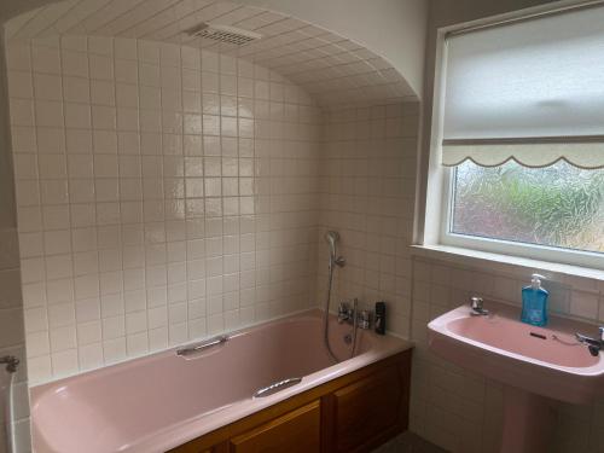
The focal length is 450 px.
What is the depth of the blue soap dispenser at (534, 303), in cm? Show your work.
Edge pixels: (535, 273), (534, 325)
True size ≈ 21.3 cm
Apparent size = √((535 - 534)² + (325 - 273)²) = 52 px
Distance = focal length × true size / apparent size = 450 × 21.3 / 52 = 184.3 cm
